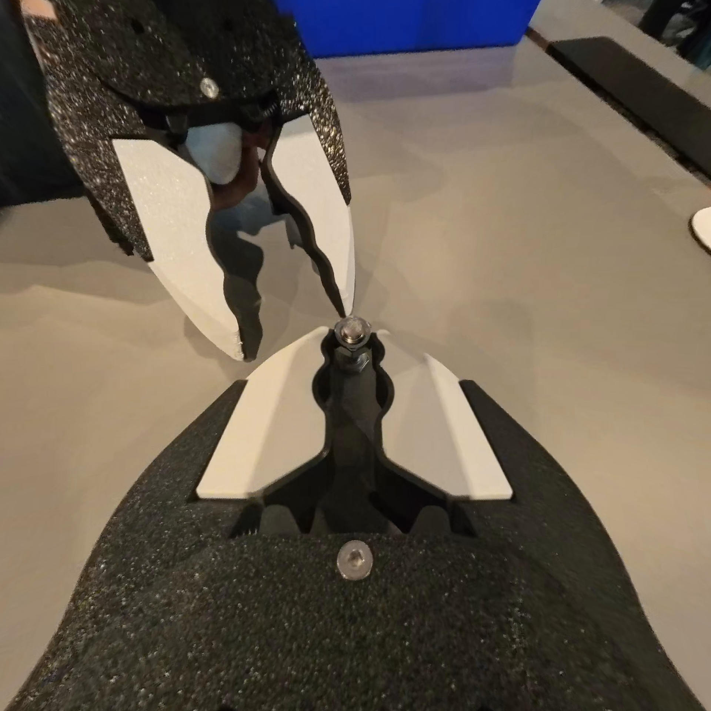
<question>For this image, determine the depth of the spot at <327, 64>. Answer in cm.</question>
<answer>Depth: 29.6 cm.</answer>
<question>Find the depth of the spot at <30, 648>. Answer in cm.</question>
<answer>It's 10.8 cm away.</answer>
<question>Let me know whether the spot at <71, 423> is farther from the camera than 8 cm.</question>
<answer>Yes</answer>
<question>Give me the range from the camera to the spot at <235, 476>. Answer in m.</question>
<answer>That's 0.065 m.</answer>
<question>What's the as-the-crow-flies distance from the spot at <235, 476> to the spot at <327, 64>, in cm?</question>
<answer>Straight line: 39.0 cm.</answer>
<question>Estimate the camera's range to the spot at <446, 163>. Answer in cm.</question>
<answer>Somewhere near 24.6 cm.</answer>
